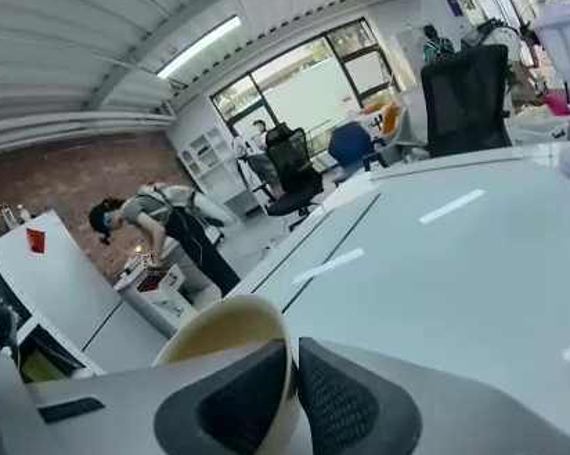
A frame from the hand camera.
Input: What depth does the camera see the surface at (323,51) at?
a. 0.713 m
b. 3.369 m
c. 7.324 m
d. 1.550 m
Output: b. 3.369 m
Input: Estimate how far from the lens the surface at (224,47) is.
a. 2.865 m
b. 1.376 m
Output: a. 2.865 m
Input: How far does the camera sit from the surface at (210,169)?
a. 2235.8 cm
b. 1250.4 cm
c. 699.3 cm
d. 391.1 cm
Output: d. 391.1 cm
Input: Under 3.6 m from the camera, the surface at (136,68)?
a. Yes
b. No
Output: a. Yes
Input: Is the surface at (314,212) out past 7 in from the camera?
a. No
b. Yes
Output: b. Yes
